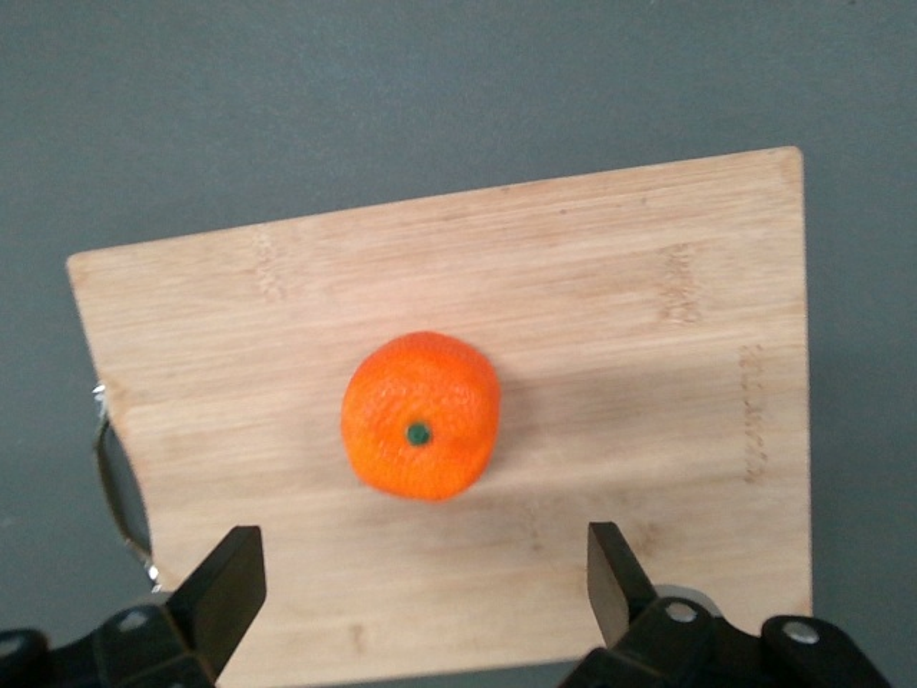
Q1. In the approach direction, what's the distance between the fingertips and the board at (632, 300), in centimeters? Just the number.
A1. 9.3

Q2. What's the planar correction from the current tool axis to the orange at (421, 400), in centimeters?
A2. left 0.5 and up 4.0

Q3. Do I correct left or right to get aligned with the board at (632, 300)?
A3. right

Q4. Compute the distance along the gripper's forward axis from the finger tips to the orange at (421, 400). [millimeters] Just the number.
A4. 46

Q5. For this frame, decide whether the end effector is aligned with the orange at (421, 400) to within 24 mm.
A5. nope

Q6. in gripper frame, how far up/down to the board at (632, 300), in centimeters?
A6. up 7.7

